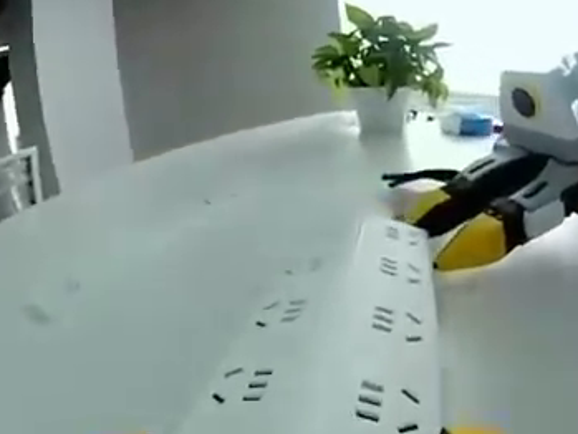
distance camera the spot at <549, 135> About 0.198 metres
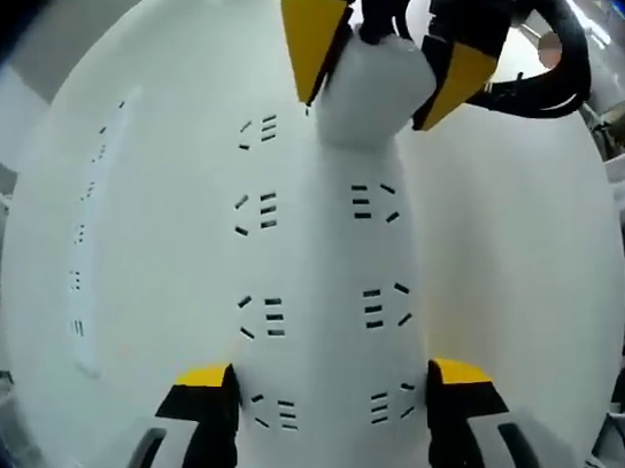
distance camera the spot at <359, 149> About 0.109 metres
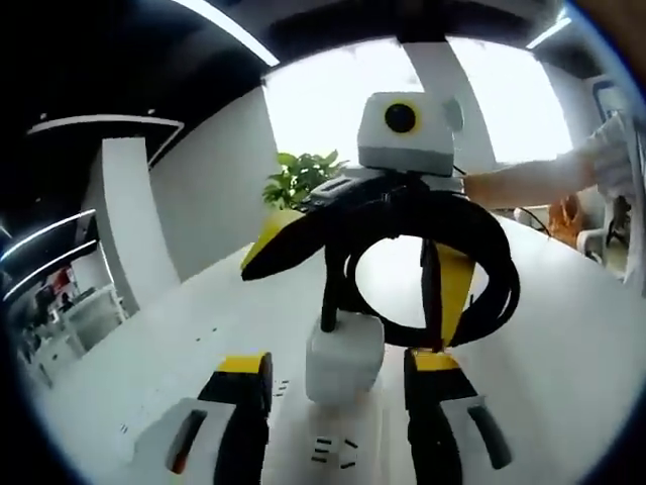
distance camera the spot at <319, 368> About 0.097 metres
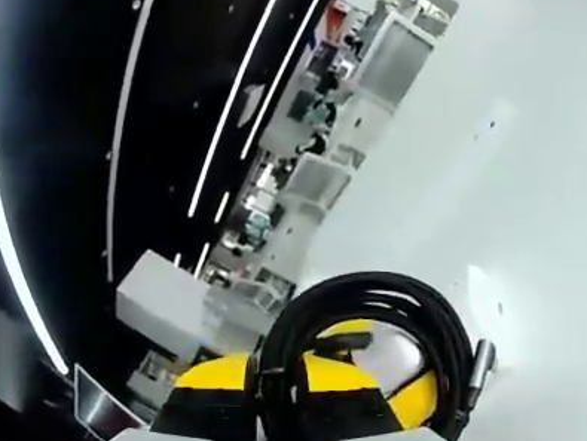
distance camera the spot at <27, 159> About 2.019 metres
